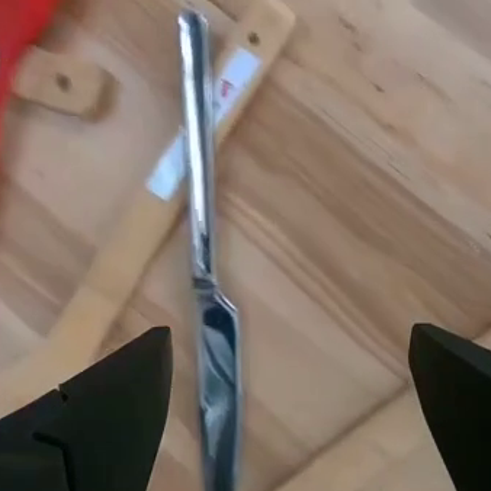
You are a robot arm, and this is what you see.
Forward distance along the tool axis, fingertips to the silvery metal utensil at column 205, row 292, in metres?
0.093
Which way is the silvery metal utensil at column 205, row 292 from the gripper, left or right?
left
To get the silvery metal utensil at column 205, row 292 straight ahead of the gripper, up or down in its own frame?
down
